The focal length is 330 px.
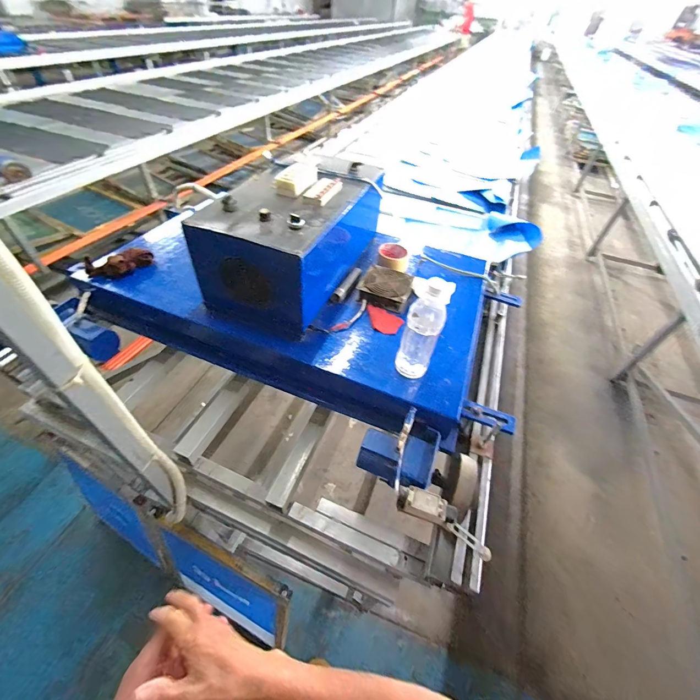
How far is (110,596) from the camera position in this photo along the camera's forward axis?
1.05 metres

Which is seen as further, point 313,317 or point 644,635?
point 644,635

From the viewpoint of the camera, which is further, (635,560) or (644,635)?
(635,560)

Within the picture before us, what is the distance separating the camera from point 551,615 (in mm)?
1087

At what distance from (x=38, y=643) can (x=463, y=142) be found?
9.390 ft

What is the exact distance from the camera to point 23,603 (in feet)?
3.40

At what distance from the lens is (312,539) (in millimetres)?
656

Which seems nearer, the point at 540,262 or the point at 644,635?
the point at 644,635

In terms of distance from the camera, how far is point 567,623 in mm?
1074

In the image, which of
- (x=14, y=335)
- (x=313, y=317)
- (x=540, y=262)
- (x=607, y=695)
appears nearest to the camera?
(x=14, y=335)

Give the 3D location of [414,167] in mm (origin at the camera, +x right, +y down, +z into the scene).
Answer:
(345, -975, 1767)

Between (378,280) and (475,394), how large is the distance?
355 millimetres

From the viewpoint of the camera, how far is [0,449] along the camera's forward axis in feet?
4.41

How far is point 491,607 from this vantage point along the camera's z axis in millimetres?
1165

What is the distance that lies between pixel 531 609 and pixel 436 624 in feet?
1.13

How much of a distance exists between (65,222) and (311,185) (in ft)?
6.73

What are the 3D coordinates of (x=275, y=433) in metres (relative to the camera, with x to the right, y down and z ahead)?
(-0.331, 0.372, 1.480)

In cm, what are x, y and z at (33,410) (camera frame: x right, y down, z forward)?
(-78.5, 14.9, 82.1)

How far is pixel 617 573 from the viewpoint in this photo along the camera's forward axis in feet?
3.78

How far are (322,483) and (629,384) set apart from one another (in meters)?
1.56

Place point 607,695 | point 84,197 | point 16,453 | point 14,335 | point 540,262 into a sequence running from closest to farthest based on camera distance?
point 14,335
point 607,695
point 16,453
point 84,197
point 540,262

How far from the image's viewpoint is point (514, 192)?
151.9 centimetres

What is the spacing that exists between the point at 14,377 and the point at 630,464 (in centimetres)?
217.3
